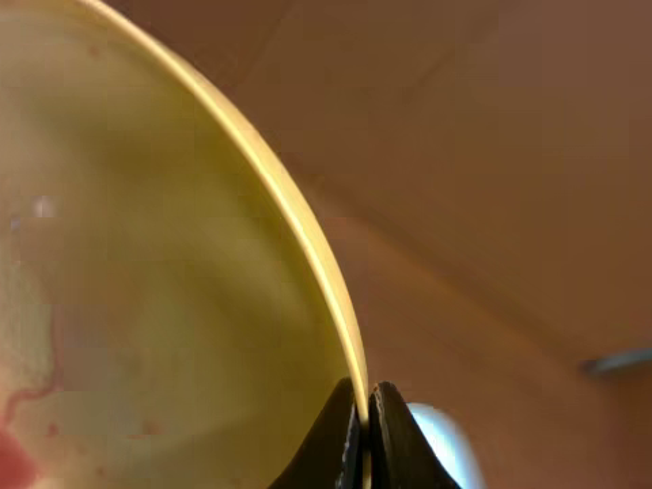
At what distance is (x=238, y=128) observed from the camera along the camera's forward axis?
3.66 inches

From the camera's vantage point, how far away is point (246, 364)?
109 mm

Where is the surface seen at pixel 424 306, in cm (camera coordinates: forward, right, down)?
(58.3, 13.3, 8.3)

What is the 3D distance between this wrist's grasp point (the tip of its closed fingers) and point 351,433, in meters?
0.025

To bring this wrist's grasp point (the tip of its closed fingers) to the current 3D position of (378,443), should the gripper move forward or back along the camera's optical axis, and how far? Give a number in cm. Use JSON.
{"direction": "back", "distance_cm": 2.4}

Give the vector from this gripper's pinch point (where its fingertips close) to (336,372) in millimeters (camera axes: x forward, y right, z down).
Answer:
(4, -6, -6)

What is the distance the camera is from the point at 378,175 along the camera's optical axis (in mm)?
548

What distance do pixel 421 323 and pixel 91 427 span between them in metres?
0.479

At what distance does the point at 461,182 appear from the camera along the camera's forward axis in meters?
0.523

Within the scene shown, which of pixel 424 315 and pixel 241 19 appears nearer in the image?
pixel 241 19

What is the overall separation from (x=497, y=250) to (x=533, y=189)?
5.01 inches

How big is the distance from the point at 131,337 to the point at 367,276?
1.444 feet

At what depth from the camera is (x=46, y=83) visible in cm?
10.7

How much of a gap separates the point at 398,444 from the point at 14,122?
0.116m

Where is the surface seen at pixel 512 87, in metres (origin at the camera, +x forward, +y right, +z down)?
(0.413, 0.182, -0.153)

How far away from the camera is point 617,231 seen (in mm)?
523

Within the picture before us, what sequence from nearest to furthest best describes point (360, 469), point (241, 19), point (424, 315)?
point (360, 469) → point (241, 19) → point (424, 315)

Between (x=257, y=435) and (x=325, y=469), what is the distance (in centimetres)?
5.9

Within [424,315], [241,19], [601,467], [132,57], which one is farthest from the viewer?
[601,467]

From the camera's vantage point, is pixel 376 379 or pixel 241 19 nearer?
pixel 241 19

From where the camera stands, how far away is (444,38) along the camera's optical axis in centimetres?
39.3

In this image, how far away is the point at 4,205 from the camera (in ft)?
0.397

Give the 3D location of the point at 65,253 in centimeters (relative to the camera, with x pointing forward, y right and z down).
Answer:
(12.0, -6.7, 0.2)

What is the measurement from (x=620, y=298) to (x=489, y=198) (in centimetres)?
29.3

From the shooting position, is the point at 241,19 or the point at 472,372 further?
the point at 472,372

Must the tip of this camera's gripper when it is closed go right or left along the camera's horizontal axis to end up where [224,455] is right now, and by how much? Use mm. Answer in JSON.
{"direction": "left", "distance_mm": 34}

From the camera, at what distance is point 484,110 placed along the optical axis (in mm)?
440
